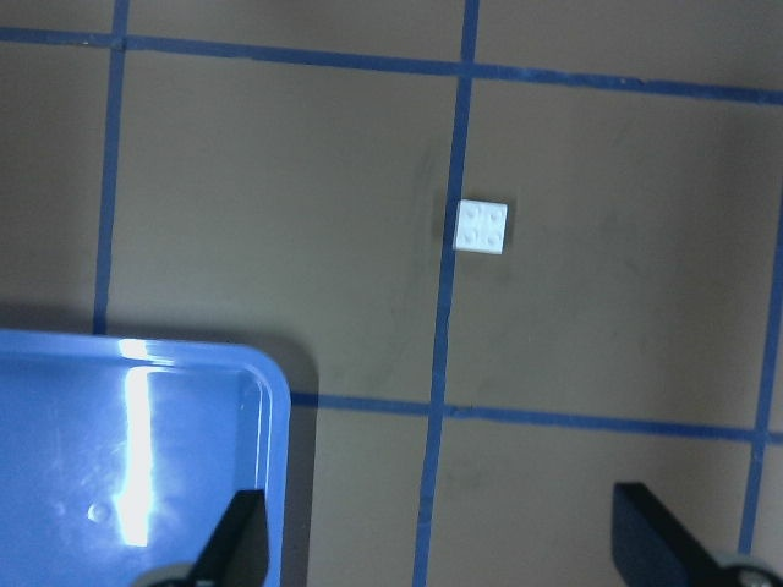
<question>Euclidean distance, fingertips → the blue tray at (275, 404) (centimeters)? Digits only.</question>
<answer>23.4</answer>
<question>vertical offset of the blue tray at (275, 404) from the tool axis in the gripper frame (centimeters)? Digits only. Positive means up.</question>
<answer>-3.9</answer>
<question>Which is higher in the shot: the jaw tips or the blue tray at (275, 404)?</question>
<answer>the blue tray at (275, 404)</answer>
